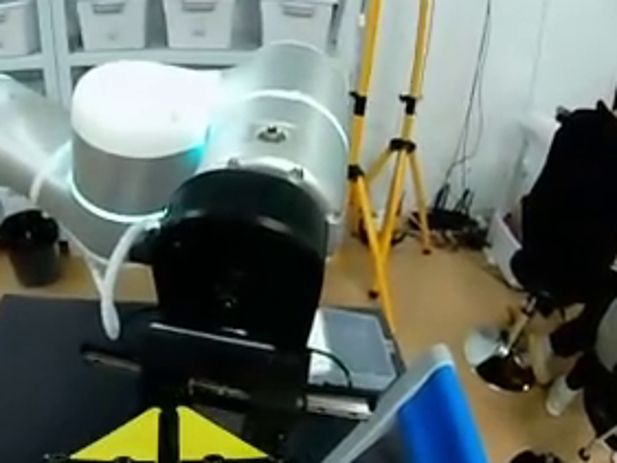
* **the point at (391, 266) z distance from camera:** 2.31 meters
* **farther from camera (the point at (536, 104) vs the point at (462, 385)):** The point at (536, 104)
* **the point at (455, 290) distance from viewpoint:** 2.23 meters
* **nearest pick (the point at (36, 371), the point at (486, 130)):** The point at (36, 371)
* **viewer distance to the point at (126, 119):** 0.28 meters
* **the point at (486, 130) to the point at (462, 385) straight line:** 1.47 meters
